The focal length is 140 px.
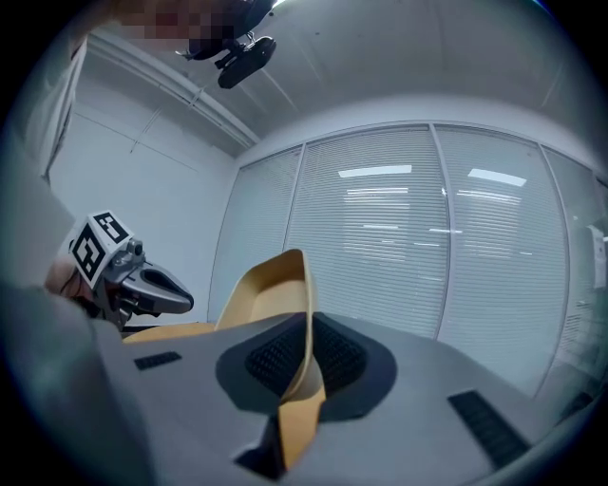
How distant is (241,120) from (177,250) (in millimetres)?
1964

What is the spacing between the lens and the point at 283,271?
0.198 metres

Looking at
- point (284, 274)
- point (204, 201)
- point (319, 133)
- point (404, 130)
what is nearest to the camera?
point (284, 274)

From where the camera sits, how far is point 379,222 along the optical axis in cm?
76.7

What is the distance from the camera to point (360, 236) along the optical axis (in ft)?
2.651

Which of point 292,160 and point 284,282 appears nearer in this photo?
point 284,282

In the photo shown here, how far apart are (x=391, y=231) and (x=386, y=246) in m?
0.091

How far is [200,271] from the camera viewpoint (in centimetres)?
140.5

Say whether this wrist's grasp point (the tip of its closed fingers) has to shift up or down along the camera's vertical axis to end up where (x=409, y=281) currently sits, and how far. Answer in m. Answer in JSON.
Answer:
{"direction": "down", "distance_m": 0.155}

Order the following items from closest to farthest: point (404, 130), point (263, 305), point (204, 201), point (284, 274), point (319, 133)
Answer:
1. point (263, 305)
2. point (284, 274)
3. point (404, 130)
4. point (319, 133)
5. point (204, 201)

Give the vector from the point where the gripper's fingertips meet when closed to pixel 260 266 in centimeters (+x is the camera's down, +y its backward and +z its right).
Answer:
(-1.7, -9.1, -5.7)

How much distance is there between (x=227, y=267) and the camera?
1357 mm

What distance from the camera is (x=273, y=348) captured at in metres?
0.067

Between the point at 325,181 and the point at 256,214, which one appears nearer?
the point at 325,181

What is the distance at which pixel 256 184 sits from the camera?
1405 mm

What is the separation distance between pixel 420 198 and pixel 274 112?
2200 mm

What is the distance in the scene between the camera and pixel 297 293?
16.4cm

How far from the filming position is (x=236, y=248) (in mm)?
1342

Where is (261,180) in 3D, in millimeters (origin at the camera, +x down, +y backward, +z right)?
(-616, -1370, -452)

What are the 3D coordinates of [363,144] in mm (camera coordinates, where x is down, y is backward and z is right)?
(-715, -907, 426)

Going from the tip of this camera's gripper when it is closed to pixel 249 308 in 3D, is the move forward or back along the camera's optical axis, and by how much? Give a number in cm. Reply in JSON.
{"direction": "forward", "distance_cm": 6.7}

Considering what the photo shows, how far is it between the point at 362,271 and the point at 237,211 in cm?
136.1

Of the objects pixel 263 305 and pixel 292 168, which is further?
pixel 292 168

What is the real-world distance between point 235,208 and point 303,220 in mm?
941

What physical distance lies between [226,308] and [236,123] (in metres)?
1.981

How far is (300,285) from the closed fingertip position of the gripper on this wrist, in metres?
0.067

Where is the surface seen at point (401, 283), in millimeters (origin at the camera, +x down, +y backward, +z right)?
(220, -646, 493)
